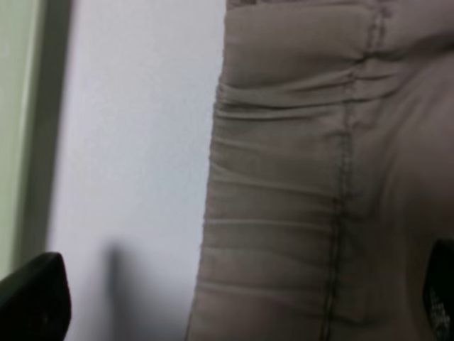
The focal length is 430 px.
In this image, the depth of the waistband at <283, 177> is roughly 12.4 cm.
Aiming the tool tip at the waistband at <283, 177> without moving forward requires 1.2 cm to the right and 2.6 cm up.
Centering the claw on the green strip at <15, 106> means moving it 7.1 cm to the left and 4.2 cm up.
Counting only the direction the gripper points, the green strip at <15, 106> is ahead of the jaw tips by 3.3 cm.
